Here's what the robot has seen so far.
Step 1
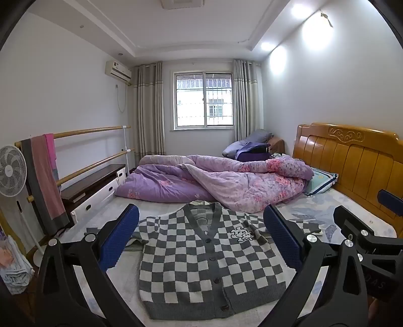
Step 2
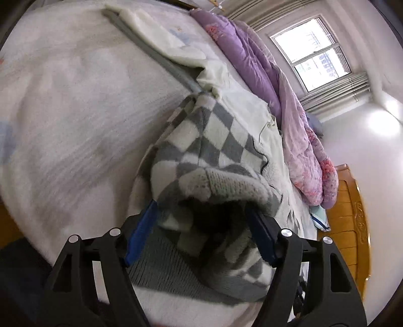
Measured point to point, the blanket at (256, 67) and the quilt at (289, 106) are 0.3 meters apart.
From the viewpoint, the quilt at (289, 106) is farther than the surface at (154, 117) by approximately 0.5 meters.
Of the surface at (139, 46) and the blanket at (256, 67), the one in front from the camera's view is the surface at (139, 46).
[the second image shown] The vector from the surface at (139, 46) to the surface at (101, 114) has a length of 0.2 meters.
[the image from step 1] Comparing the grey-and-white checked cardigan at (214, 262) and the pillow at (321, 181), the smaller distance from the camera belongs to the grey-and-white checked cardigan.
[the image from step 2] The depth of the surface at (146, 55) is 0.3 meters.
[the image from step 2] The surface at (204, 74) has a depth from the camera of 0.3 meters.
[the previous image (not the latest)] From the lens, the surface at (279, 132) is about 2.6 meters away.
